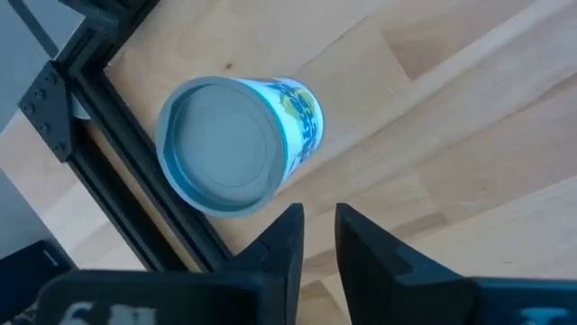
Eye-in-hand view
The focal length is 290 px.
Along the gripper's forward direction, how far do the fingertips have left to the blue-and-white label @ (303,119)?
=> 2.2 in
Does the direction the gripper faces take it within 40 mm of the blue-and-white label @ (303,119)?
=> yes
